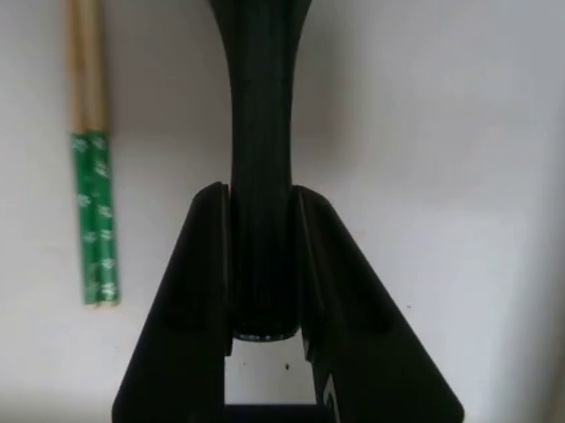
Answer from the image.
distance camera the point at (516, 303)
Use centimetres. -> 19.8 centimetres.
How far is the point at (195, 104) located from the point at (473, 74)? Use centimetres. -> ~10.6 centimetres
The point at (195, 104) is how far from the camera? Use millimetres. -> Its depth is about 162 millimetres.
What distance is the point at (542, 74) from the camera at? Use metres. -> I'd estimate 0.178 metres.
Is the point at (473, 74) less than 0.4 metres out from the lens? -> Yes
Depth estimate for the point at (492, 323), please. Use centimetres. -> Around 19.9 centimetres.
